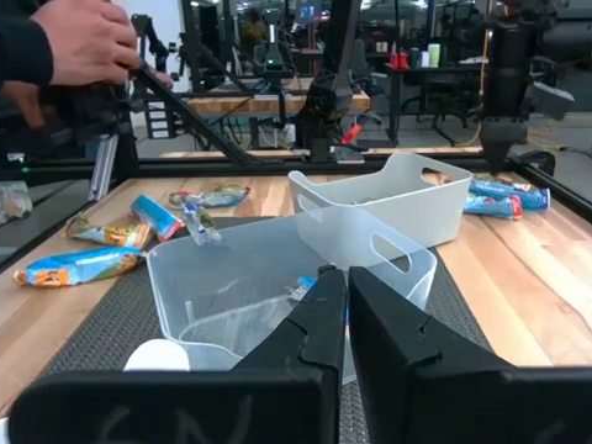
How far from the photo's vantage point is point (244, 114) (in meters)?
1.74

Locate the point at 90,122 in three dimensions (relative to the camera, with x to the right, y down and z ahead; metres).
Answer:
(-0.203, -0.098, 0.407)

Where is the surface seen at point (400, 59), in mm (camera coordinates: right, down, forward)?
(1039, -1614, 3946)

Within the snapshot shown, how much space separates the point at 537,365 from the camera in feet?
0.99

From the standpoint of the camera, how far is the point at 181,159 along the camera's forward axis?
816mm

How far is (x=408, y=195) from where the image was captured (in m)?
0.42

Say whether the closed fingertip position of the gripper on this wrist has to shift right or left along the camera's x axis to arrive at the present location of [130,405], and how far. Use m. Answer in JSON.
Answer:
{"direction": "left", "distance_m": 0.030}

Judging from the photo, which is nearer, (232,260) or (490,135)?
(232,260)

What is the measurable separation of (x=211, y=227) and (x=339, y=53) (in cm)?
36.4

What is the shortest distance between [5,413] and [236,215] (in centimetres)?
36.0

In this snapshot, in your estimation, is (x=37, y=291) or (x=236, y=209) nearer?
(x=37, y=291)

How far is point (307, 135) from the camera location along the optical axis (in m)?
0.74

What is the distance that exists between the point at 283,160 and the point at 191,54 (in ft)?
6.39

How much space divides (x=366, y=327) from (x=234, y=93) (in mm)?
1943

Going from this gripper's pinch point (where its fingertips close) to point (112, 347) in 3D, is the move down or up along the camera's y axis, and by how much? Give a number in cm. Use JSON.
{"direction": "down", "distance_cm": 8.6}

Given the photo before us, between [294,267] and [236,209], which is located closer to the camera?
[294,267]

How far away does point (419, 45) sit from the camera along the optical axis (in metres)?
4.04

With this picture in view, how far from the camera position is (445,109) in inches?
172.10

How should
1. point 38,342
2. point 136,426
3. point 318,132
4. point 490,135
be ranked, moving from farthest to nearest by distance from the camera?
point 318,132, point 490,135, point 38,342, point 136,426

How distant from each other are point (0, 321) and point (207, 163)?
47.0 cm

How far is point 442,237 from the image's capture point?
47.7cm

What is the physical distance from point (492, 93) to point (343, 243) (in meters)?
0.33

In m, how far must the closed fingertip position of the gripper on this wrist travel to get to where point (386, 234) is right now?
0.24

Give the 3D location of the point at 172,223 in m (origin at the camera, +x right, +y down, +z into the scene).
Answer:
(-0.156, 0.002, 0.518)

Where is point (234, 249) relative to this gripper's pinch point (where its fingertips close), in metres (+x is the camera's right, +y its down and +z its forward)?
(-0.070, 0.006, 0.252)

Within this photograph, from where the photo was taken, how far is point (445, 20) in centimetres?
393.2

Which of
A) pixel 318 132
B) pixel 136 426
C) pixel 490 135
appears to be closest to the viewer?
pixel 136 426
